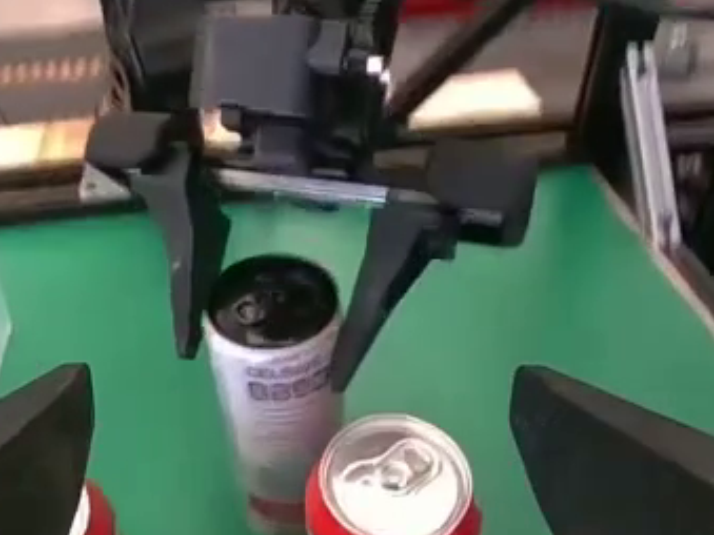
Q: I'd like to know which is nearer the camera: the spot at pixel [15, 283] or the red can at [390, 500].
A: the red can at [390, 500]
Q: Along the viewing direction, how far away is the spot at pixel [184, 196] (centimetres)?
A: 27.5 cm
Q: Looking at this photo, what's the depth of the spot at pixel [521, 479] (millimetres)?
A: 391 mm
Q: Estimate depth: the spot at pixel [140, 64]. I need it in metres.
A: 0.474 m
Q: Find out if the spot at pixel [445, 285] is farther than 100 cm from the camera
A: no
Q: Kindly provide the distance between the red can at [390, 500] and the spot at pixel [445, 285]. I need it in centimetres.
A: 28.0 cm
